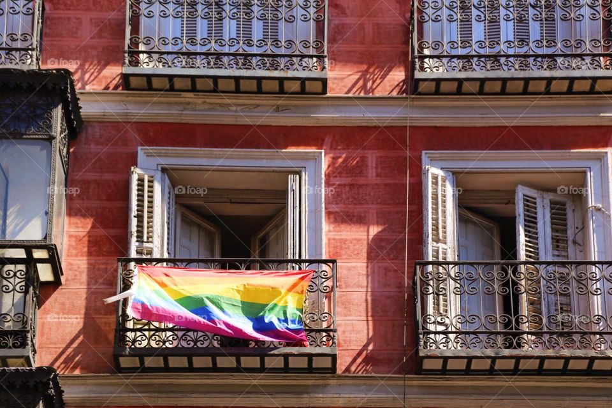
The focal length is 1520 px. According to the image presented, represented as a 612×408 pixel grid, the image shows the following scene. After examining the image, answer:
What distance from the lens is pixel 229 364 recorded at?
17953mm

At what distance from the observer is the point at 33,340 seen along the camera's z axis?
18.1 m

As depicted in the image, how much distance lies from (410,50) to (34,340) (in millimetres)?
6148

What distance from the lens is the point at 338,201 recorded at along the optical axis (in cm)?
1919

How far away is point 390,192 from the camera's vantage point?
19250 millimetres

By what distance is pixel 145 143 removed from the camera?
19.5 meters

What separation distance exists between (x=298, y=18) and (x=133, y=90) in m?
2.38

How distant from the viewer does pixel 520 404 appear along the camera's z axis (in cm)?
1792

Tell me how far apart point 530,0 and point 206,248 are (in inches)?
214

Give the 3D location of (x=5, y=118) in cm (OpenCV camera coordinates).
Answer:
(-363, -103, 1844)

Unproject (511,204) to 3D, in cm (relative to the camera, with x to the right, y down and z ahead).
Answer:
(272, 1, 2016)

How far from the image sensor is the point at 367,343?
1842cm

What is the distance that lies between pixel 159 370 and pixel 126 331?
0.60 meters

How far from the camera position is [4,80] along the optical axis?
18453 millimetres

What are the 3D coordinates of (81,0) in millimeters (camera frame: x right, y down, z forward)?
(-2982, -2703, 20234)

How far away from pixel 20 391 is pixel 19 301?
1.63m

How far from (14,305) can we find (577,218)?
7163mm

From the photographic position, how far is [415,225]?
62.6 feet
